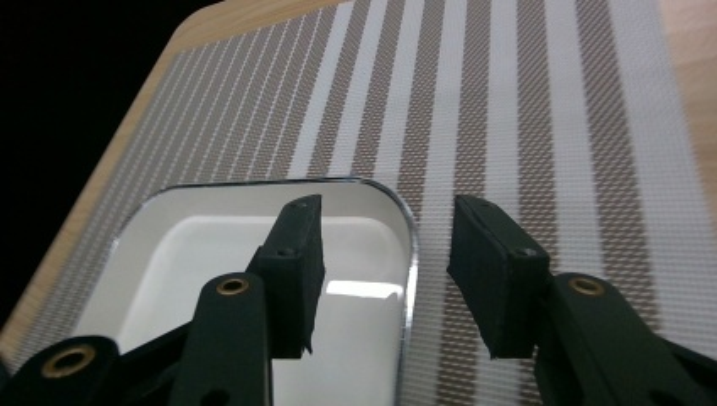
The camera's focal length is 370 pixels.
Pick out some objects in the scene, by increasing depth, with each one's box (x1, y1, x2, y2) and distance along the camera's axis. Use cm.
striped woven placemat: [12, 0, 717, 404], 13.2 cm
white enamel tray: [74, 179, 418, 406], 18.2 cm

